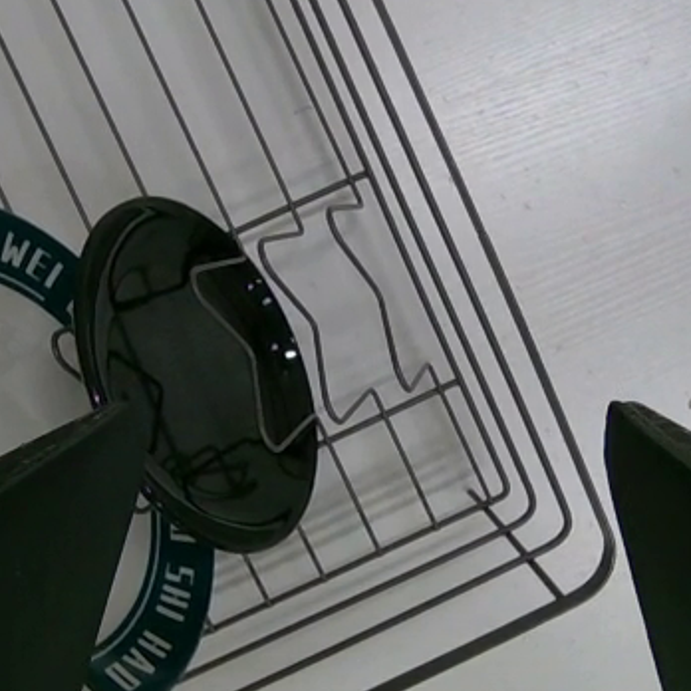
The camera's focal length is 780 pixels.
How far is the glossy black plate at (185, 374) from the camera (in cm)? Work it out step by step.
Actual size ≈ 14.6 cm
Edge pixels: (104, 215), (291, 531)
Size in the image = √((291 - 104)² + (531 - 215)²) = 367 px
Distance = focal length · actual size / size in the image = 780 · 14.6 / 367 = 31.0 cm
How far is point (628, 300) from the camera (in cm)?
40.4
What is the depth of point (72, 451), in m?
0.12
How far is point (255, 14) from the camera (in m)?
0.38
